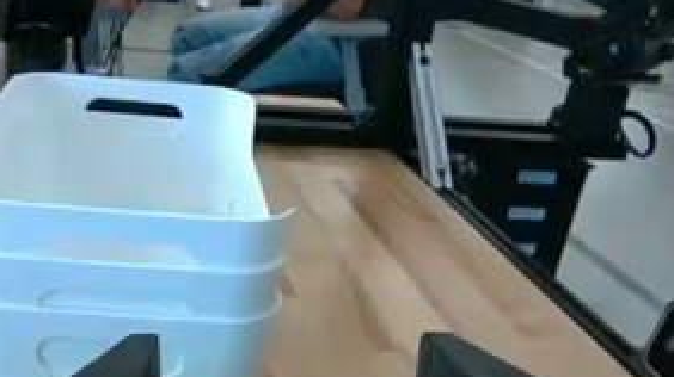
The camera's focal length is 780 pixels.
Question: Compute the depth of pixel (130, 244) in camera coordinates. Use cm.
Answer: 27.7 cm

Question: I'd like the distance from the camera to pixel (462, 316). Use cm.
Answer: 50.6 cm

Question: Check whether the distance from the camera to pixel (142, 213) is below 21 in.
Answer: yes

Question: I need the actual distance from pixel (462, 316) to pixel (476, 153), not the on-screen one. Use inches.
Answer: 14.6 in

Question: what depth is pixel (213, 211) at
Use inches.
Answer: 18.8 in

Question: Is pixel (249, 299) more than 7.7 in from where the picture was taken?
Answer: yes

